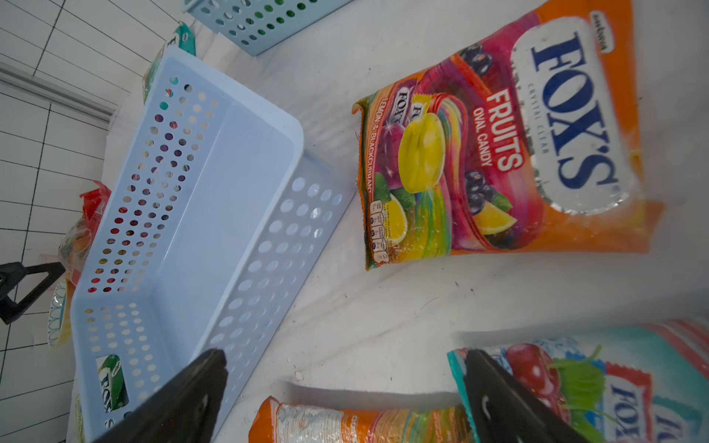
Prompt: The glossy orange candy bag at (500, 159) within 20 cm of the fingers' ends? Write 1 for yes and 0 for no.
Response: 1

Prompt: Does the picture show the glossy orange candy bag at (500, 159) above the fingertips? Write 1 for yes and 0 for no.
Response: 1

